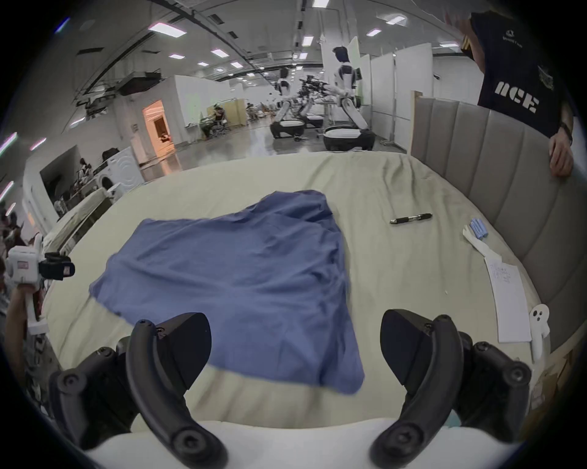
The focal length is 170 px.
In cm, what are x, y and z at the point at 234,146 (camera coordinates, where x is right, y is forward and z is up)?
(-139.4, 362.0, 209.5)

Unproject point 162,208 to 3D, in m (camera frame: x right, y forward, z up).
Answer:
(-0.508, 0.546, 0.104)

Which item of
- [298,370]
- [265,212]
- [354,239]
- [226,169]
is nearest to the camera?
[298,370]

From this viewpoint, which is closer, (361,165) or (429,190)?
(429,190)

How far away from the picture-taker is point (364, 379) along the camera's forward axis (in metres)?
0.157

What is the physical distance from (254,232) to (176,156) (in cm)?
587.5

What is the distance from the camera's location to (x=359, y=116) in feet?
6.136

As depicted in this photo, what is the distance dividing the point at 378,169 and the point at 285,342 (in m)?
0.656

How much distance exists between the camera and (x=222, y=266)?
0.315 m

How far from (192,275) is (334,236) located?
0.957 ft

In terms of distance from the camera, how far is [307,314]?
0.230 metres

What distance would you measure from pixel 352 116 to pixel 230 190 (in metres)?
2.189

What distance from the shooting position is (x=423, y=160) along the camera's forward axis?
65.4 cm

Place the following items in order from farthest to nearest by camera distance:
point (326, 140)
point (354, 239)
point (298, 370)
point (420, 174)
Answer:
1. point (326, 140)
2. point (420, 174)
3. point (354, 239)
4. point (298, 370)

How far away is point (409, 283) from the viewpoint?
247mm

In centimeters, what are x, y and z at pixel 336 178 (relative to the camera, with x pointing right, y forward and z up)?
(14.4, 55.5, 19.1)

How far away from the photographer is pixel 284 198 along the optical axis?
40.9 cm

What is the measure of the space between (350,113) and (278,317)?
98.50 inches

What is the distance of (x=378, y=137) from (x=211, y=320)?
3.936 metres

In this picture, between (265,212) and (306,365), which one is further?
(265,212)

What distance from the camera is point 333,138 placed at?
2.025m

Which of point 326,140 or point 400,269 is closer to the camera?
point 400,269

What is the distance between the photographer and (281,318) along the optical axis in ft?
0.766
